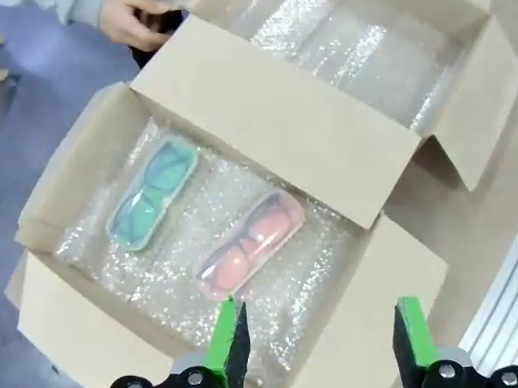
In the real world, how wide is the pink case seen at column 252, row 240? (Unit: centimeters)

about 5.7 cm

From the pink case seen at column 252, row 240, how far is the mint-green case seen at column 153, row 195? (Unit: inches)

about 6.0 in

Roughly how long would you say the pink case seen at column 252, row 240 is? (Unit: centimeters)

about 16.1 cm

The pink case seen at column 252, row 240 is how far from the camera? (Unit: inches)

about 20.6 in

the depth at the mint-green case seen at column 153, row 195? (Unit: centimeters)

about 52.9 cm

